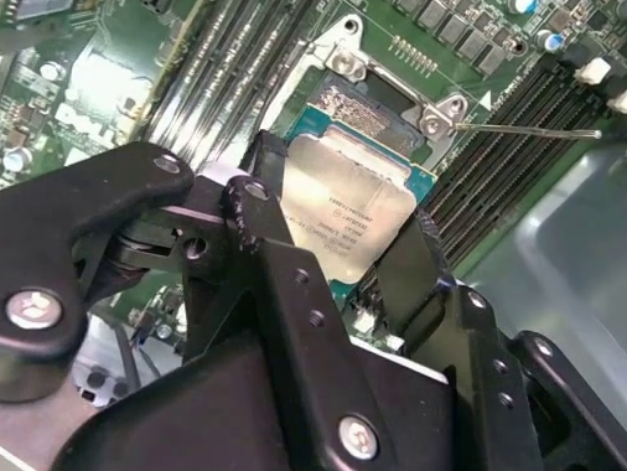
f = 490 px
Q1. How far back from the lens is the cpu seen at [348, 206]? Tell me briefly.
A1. About 151 millimeters from the camera.

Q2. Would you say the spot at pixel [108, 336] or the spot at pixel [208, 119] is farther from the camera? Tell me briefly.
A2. I think the spot at pixel [108, 336].

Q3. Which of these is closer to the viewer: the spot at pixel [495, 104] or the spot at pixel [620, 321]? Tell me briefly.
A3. The spot at pixel [620, 321] is in front.

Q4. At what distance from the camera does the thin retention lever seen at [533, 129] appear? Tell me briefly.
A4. It's 208 millimeters away.

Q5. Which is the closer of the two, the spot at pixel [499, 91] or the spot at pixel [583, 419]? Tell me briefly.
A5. The spot at pixel [583, 419] is closer.

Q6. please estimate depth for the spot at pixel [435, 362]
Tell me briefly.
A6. About 110 millimeters.

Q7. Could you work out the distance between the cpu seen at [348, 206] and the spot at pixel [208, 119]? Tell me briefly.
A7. Just about 92 millimeters.

